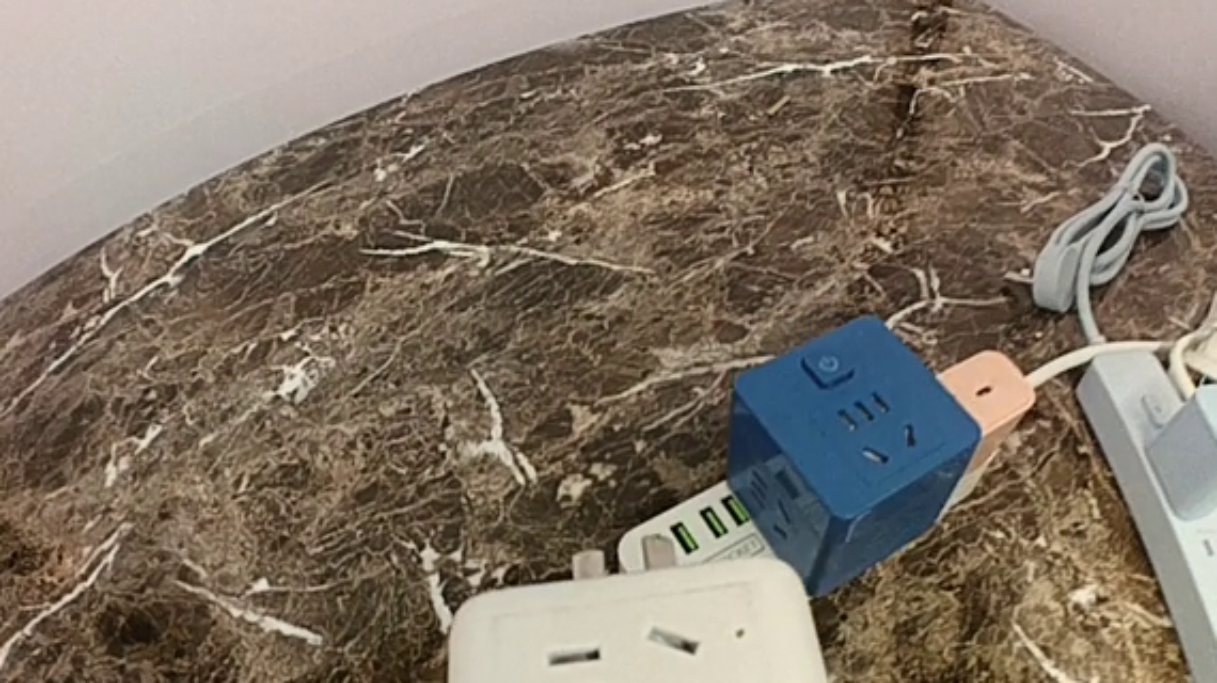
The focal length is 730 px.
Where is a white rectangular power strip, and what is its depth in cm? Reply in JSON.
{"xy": [1205, 562], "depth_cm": 24.7}
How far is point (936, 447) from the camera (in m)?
0.20
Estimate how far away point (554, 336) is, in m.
0.35
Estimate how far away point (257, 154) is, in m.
0.49
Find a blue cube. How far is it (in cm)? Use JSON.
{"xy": [848, 440], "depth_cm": 20.8}
